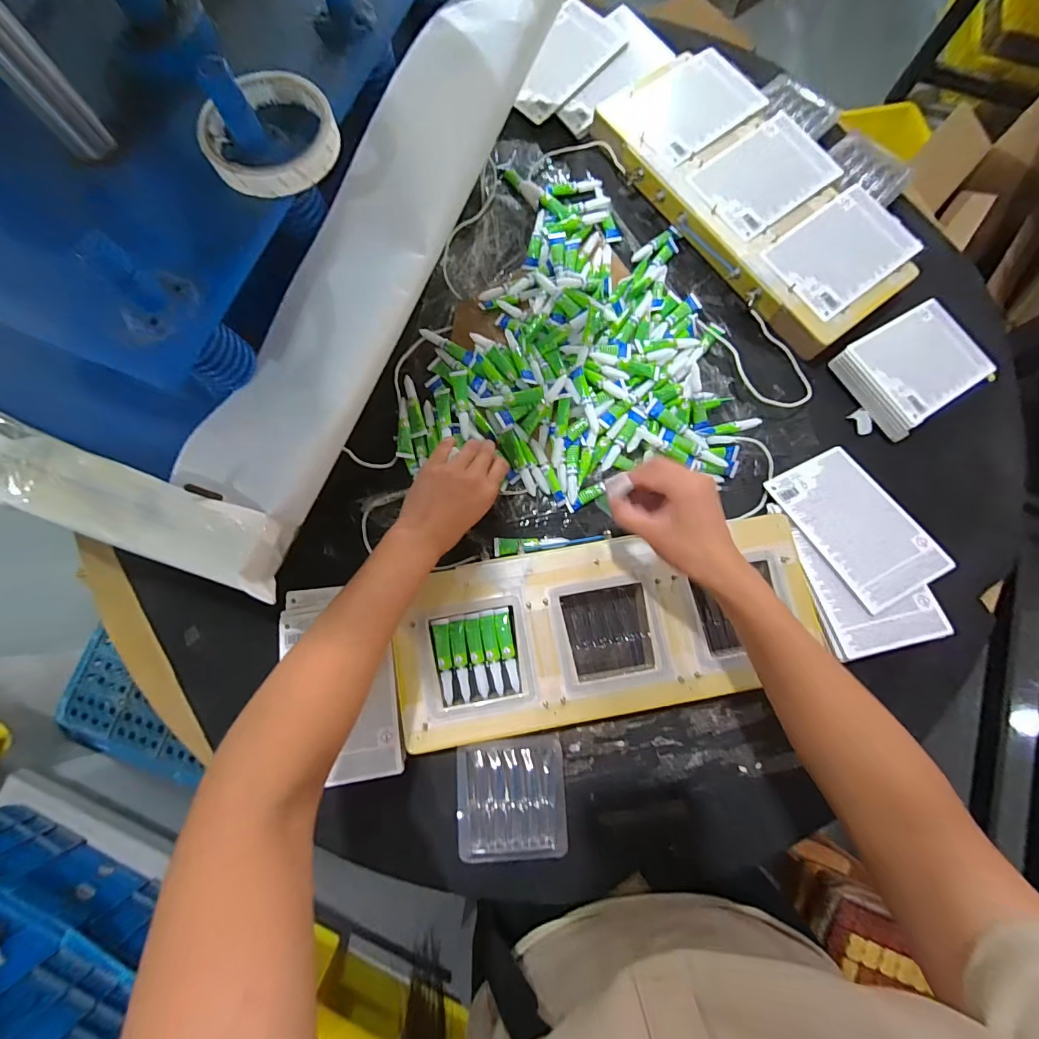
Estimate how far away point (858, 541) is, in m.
0.48
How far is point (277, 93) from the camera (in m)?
0.30
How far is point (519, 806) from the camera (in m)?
0.42
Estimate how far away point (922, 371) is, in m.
0.51
